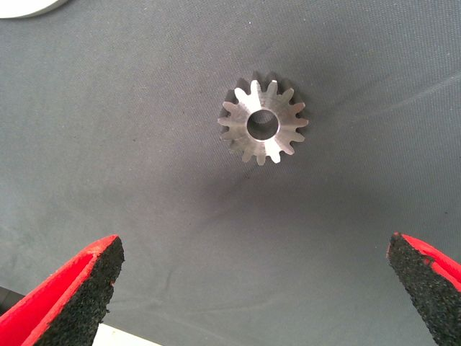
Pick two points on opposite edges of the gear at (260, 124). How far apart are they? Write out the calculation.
Actual span ≈ 3.8 cm
Opposite edges: (237, 151), (292, 89)
Apparent span = √((292 - 237)² + (151 - 89)²) = 83 px
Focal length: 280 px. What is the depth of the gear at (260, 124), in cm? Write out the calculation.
Depth = focal length · actual span / apparent span = 280 · 3.8 / 83 = 12.8 cm
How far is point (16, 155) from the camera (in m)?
0.178
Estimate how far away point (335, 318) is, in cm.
23.1
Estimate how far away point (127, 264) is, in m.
0.220
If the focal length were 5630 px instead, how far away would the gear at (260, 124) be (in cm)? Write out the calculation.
Depth = focal length · actual span / apparent span = 5630 · 3.8 / 83 = 257.8 cm
